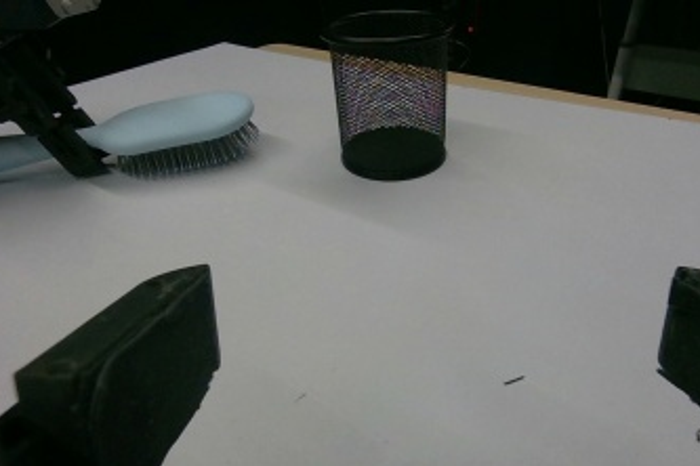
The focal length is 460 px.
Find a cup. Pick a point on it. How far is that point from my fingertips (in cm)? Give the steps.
Where the fingertips would meet: pixel (432, 277), depth ≈ 11.2 cm
Cup: pixel (385, 43), depth ≈ 27.1 cm
Forward = object depth - fingertip depth = 27.1 - 11.2 = 15.9 cm
Right of the fingertips ≈ -1.5 cm
Down from the fingertips ≈ -13.0 cm
Distance = sqrt(forward^2 + right^2 + down^2) = sqrt(15.9^2 + (-1.5)^2 + (-13.0)^2) = 20.6 cm
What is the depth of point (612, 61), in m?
1.590
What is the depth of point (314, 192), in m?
0.327
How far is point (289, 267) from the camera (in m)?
0.262
